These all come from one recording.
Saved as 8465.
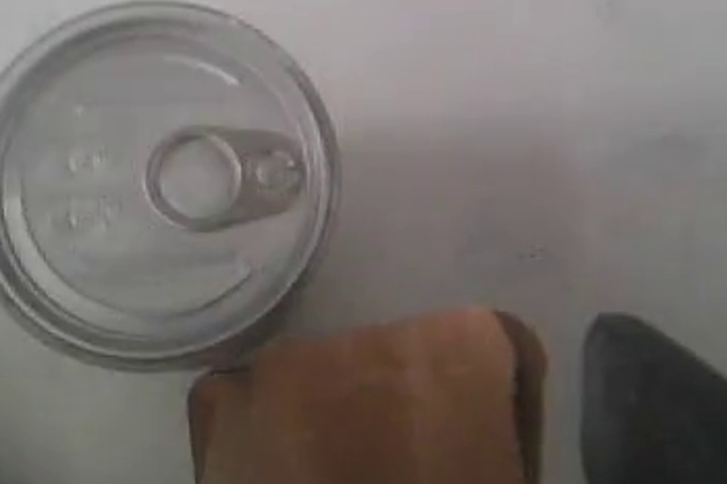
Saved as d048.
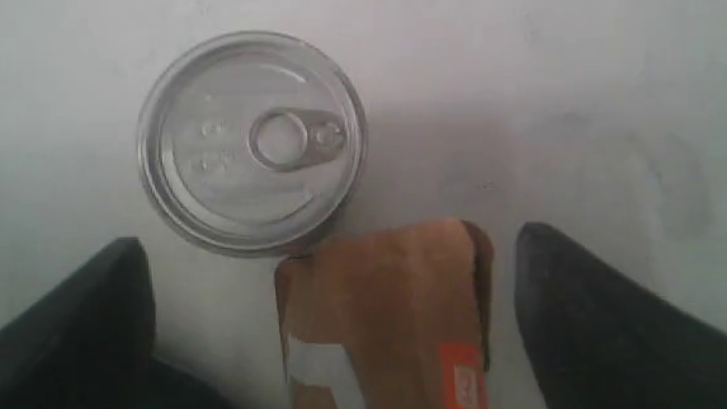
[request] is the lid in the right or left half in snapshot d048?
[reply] left
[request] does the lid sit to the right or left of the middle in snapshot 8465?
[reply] left
